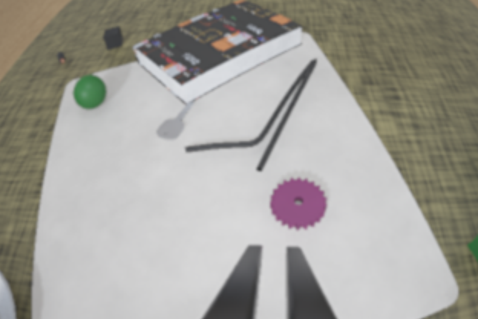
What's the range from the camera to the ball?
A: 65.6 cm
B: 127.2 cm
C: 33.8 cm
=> C
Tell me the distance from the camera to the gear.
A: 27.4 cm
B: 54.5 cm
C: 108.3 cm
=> A
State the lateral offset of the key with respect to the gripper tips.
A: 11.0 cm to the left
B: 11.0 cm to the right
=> A
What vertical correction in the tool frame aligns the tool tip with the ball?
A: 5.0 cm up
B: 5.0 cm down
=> A
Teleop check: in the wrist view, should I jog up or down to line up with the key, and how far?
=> 0.7 cm up
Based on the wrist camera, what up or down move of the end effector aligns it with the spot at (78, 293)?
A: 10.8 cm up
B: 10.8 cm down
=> B
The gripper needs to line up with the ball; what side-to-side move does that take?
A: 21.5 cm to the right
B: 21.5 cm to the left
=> B
